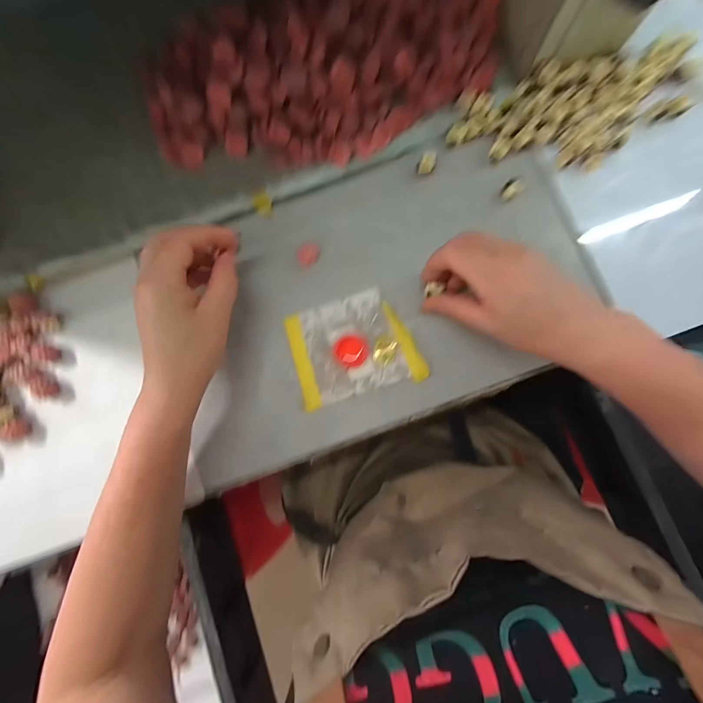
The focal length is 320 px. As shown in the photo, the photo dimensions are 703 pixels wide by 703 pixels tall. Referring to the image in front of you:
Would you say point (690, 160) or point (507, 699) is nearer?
point (507, 699)

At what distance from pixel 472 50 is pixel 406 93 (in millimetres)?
65

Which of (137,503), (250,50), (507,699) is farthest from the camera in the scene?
(250,50)

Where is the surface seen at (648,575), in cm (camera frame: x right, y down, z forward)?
(16.9, 12.7, 18.2)

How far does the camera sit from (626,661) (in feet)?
0.508

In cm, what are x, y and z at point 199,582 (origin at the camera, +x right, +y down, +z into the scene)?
(-21.8, 33.2, 46.1)

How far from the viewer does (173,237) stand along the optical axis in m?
0.233

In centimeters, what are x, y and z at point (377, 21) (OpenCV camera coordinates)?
(2.2, -28.4, 27.7)

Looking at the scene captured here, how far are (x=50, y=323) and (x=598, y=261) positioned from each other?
1.717ft

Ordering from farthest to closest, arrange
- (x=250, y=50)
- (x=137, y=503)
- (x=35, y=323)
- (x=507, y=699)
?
(x=35, y=323) > (x=250, y=50) > (x=137, y=503) > (x=507, y=699)

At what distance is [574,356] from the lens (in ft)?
0.747

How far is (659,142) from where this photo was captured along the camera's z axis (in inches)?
11.75

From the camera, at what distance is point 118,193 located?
323 millimetres

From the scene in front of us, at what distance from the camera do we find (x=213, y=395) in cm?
30.6

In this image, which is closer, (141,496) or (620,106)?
(141,496)

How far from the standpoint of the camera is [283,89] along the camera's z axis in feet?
0.924

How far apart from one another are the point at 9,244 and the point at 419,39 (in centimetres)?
42.5

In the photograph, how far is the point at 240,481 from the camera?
29.8 centimetres

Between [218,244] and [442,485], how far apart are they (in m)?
0.305

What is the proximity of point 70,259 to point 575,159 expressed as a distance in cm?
48.6

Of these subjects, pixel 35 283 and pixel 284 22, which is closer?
pixel 284 22

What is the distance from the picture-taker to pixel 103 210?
31.5cm

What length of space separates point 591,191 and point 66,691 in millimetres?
555
